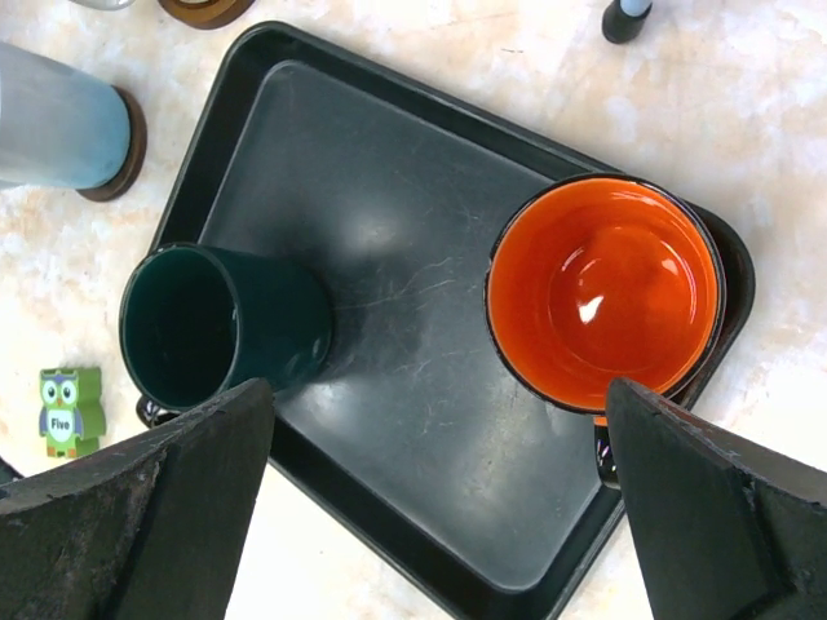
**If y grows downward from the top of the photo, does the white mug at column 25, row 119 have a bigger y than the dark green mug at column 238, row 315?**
No.

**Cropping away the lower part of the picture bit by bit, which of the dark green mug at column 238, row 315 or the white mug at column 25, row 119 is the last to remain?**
The white mug.

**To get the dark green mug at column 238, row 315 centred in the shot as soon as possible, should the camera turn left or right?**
Left.

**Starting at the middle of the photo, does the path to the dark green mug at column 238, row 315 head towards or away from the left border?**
Towards.

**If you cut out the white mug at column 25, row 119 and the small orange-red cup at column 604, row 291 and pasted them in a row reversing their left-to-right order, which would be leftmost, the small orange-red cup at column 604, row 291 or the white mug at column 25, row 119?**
The small orange-red cup.

